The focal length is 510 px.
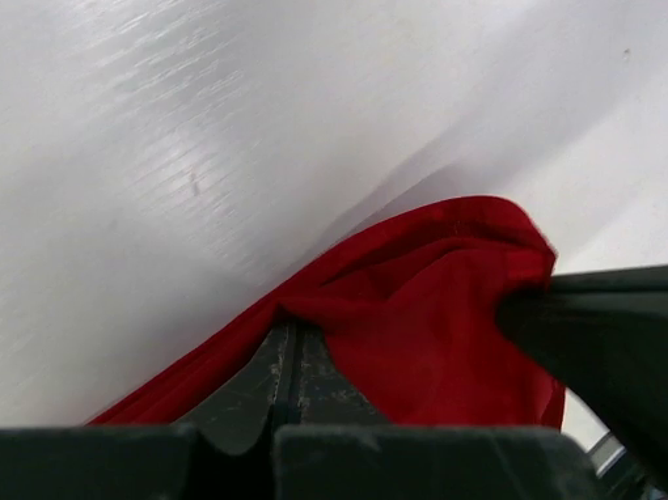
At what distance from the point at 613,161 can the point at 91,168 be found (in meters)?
0.199

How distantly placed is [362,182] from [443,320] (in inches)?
1.98

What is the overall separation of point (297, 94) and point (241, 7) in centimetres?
2.3

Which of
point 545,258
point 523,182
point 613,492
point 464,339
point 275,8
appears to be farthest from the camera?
point 613,492

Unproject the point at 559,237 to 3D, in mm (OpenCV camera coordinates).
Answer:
(93, -5, 214)

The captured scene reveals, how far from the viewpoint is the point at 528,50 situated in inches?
6.52

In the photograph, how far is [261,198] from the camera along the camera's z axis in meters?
0.131

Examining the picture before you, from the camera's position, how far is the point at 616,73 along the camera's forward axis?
0.639ft

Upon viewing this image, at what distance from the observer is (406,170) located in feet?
0.510

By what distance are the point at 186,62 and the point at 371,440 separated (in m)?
0.100

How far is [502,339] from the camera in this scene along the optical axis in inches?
6.33

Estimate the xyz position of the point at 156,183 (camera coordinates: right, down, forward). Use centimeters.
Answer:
(-4.0, -1.5, 11.5)

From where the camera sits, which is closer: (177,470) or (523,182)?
(177,470)

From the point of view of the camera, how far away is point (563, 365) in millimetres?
132

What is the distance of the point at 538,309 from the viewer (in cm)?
13.1

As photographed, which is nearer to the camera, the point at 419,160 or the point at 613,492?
the point at 419,160

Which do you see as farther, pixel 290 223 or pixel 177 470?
pixel 290 223

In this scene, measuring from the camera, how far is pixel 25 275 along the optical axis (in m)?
0.106

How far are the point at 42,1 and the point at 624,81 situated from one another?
0.639ft

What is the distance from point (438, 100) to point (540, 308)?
6.6 centimetres

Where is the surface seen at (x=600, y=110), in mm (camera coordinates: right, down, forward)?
(100, -52, 198)

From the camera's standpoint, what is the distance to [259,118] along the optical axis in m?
0.124

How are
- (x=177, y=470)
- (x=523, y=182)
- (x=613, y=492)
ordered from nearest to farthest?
1. (x=177, y=470)
2. (x=523, y=182)
3. (x=613, y=492)
